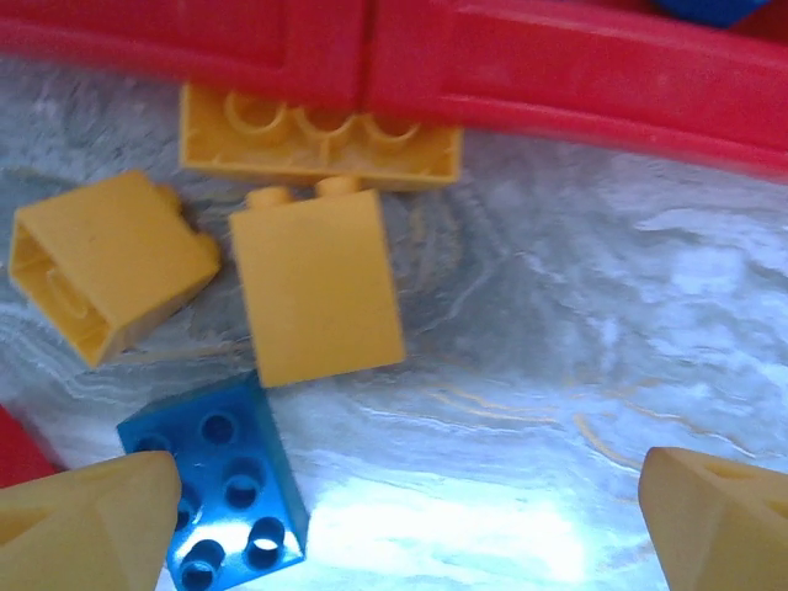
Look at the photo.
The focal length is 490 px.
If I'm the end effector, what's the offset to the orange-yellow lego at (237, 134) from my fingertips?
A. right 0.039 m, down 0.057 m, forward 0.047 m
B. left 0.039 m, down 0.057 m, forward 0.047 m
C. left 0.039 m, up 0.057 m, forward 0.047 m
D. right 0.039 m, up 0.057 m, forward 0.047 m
C
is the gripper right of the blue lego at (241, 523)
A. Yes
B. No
A
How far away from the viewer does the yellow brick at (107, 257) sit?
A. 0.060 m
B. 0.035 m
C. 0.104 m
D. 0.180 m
C
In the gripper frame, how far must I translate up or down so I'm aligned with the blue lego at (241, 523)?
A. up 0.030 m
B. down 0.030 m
B
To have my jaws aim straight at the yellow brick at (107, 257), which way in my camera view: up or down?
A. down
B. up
B
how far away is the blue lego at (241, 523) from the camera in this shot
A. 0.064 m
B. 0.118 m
B
